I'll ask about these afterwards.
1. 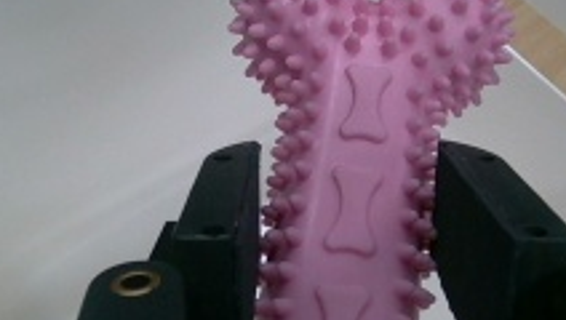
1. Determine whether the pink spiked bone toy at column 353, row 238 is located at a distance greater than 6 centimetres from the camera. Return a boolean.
True
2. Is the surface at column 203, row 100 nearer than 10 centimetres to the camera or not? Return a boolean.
False
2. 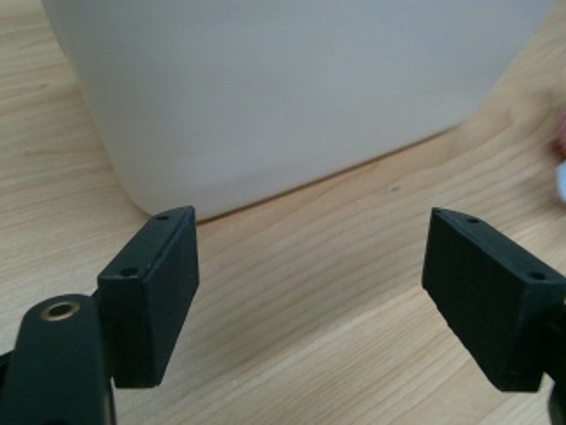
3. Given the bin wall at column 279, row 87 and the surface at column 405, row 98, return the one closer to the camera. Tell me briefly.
The bin wall at column 279, row 87.
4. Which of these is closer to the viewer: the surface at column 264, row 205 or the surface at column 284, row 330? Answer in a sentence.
That's the surface at column 284, row 330.
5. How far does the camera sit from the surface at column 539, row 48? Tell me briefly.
Close to 36.5 centimetres.
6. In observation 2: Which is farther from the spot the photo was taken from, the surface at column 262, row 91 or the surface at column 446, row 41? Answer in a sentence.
The surface at column 446, row 41 is more distant.
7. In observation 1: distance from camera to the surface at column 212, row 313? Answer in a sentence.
That's 7.3 centimetres.
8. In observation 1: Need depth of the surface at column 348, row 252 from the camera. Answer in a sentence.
It's 8.4 centimetres away.
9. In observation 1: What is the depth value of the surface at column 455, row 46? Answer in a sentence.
It's about 9.4 centimetres away.
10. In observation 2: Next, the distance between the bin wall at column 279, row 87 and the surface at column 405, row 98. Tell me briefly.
Somewhere around 8.5 centimetres.
